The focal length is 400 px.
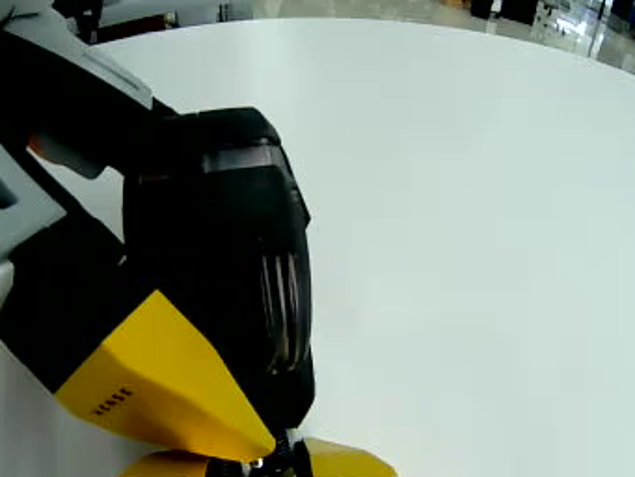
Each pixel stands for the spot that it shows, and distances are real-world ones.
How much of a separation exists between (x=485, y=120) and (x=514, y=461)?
0.258 m

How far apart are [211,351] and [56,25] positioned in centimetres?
13.0

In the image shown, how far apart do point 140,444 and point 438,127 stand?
26.7 cm

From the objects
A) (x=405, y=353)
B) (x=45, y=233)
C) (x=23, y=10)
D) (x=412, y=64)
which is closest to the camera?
(x=45, y=233)

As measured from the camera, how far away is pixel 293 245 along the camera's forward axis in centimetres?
8.9

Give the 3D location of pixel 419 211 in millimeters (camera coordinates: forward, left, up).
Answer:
(208, -55, 15)

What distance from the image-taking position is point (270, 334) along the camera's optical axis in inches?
3.52

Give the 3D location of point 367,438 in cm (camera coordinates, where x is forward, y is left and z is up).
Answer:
(12.5, -2.0, -6.9)

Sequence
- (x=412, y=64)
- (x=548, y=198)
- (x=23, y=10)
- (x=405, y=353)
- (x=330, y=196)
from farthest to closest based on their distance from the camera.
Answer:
(x=412, y=64)
(x=548, y=198)
(x=330, y=196)
(x=405, y=353)
(x=23, y=10)

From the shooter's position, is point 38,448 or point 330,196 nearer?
point 38,448

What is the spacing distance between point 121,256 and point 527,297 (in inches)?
7.05

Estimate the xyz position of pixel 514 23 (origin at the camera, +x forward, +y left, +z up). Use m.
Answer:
(3.445, -2.241, 2.300)

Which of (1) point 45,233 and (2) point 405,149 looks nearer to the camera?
(1) point 45,233

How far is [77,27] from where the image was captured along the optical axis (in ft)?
2.324

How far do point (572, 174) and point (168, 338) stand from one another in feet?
1.012

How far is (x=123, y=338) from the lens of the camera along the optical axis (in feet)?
0.202

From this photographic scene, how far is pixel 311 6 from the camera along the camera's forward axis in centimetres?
280.1

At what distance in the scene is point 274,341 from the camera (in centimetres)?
9.0

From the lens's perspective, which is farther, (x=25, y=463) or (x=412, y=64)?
(x=412, y=64)

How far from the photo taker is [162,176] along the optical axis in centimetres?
8.7

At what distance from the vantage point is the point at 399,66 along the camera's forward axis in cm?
35.3

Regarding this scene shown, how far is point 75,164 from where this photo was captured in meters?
0.126

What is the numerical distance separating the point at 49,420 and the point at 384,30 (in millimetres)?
501
